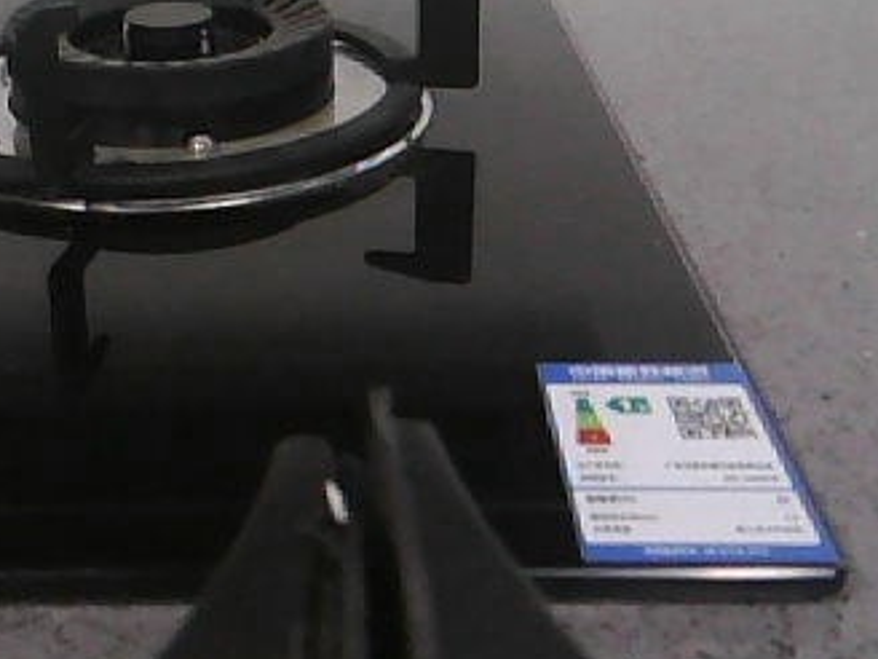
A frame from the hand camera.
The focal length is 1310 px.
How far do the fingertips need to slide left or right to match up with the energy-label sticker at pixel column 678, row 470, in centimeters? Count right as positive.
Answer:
6.5
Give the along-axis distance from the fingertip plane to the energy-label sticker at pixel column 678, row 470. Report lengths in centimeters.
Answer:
13.1
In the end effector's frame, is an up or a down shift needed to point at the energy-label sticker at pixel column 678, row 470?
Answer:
down
